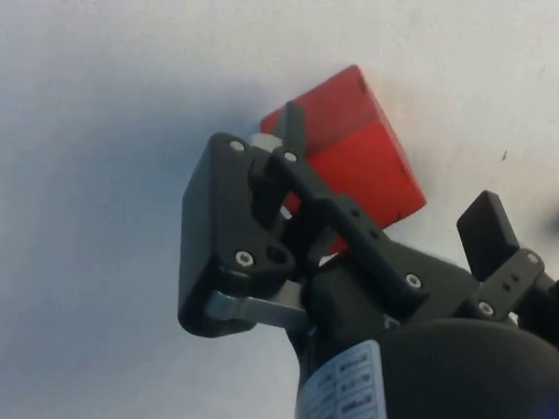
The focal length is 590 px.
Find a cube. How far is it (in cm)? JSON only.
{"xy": [362, 158], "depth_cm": 22.5}
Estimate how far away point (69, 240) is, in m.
0.299
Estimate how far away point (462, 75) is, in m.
0.265
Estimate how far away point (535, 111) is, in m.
0.281
